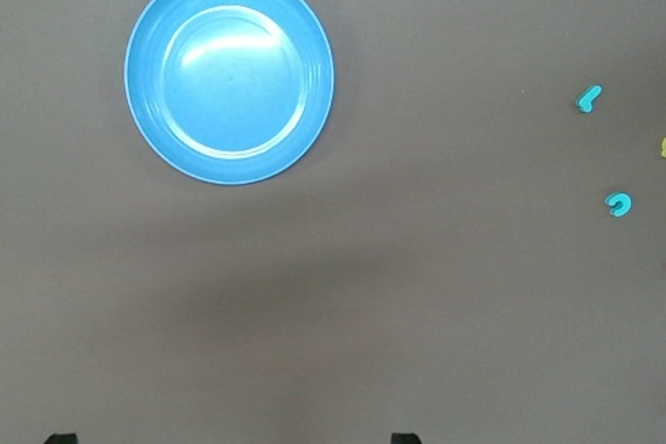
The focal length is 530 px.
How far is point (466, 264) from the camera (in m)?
0.583
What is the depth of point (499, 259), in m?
0.581
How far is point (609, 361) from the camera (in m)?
0.621
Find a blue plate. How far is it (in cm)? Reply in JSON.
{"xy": [230, 72], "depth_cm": 51.4}
